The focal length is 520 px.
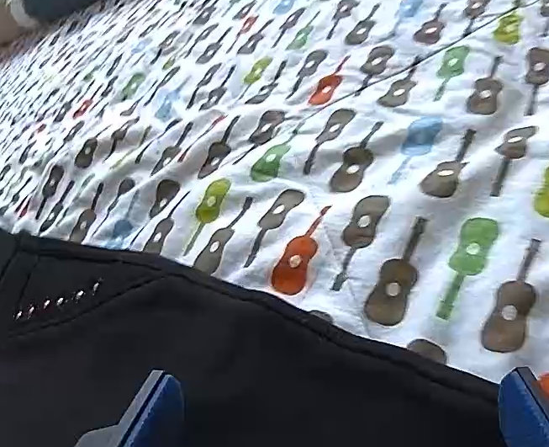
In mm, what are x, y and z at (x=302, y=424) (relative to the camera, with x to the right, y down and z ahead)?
(8, 69, 168)

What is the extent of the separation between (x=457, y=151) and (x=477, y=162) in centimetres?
1.1

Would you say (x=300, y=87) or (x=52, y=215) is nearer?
(x=300, y=87)

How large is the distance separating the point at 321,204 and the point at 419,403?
4.08 inches

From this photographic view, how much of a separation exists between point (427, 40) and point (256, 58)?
12.6 cm

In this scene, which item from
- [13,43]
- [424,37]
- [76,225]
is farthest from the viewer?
[13,43]

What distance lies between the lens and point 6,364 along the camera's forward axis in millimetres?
275

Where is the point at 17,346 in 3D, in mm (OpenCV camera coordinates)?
(-158, 71, 278)

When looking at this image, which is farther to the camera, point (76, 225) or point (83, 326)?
point (76, 225)

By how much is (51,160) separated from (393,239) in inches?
12.78

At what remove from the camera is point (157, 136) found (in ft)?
1.137

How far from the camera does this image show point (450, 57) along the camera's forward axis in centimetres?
25.4

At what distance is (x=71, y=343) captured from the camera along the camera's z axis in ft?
0.835

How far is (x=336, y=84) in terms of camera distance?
283mm

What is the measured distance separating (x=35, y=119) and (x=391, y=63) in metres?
0.415

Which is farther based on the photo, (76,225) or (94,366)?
(76,225)

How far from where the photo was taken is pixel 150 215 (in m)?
0.289

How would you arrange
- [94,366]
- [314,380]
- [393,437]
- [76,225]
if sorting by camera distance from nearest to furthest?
[393,437]
[314,380]
[94,366]
[76,225]

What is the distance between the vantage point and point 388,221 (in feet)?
0.675

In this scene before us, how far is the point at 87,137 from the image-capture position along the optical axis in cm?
40.4

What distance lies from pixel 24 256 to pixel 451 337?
11.43 inches

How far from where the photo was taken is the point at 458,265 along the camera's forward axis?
0.584 ft

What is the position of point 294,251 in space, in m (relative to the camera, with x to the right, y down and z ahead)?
(0.009, 0.012, 0.219)
